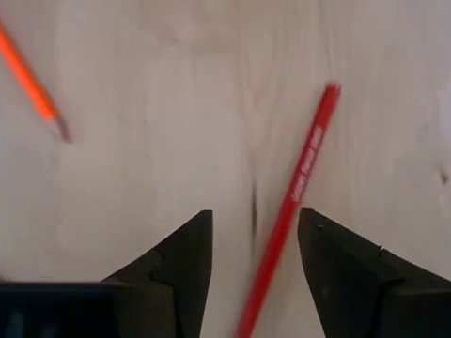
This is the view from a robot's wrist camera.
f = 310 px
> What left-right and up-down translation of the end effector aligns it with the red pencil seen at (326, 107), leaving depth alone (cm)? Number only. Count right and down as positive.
[+4.1, -3.4]
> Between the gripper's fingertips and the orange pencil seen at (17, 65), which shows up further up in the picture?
the orange pencil seen at (17, 65)
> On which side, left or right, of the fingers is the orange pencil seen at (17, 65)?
left
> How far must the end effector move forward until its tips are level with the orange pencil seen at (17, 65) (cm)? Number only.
7.4
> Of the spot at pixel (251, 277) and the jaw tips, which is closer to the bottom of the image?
the spot at pixel (251, 277)
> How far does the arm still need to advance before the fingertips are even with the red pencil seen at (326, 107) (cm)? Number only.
5.5
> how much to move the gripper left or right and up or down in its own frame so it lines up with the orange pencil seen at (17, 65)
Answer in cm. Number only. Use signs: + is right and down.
[-12.0, -5.4]
